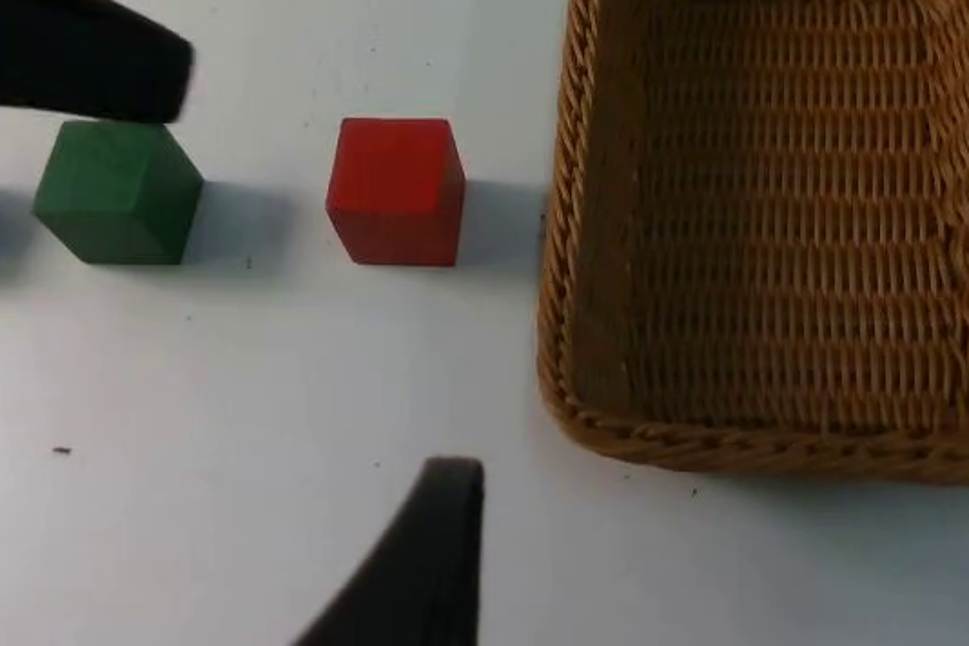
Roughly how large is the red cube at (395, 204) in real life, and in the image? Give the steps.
Real size ≈ 6.8 cm
Endpoints: (395, 118), (395, 265)
Size in pixels = 265 - 118 = 147 px
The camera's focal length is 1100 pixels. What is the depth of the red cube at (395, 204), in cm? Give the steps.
Depth = focal length * real size / size in pixels = 1100 * 6.8 / 147 = 50.9 cm
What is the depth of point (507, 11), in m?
0.59
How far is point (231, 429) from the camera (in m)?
0.48
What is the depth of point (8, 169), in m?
0.57
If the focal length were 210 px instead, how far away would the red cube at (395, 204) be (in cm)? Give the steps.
Depth = focal length * real size / size in pixels = 210 * 6.8 / 147 = 9.7 cm
